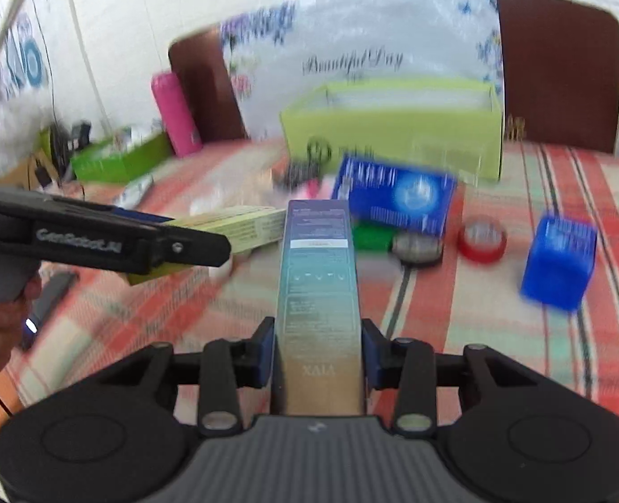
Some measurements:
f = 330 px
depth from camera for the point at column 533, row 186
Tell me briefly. It's roughly 0.329 m from the lens.
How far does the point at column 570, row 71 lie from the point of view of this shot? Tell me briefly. It's roughly 0.320 m from the lens.
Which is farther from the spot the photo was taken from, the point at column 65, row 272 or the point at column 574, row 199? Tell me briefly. The point at column 65, row 272 is further.
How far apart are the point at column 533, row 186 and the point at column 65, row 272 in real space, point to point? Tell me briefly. Around 0.639 m, point to point.
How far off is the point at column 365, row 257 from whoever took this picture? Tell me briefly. Looks like 0.301 m.
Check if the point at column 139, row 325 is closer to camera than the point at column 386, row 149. yep
